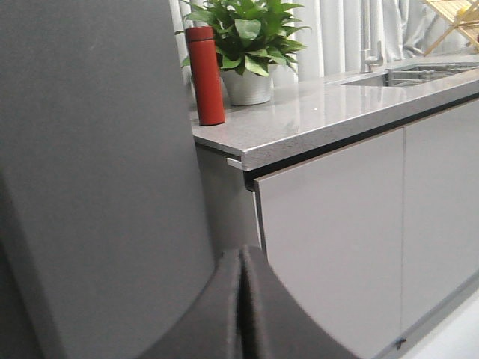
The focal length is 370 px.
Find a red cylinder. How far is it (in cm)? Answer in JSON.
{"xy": [205, 70], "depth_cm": 92.6}
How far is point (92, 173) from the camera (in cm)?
57.4
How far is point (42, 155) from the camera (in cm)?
52.2
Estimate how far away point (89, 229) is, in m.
0.583
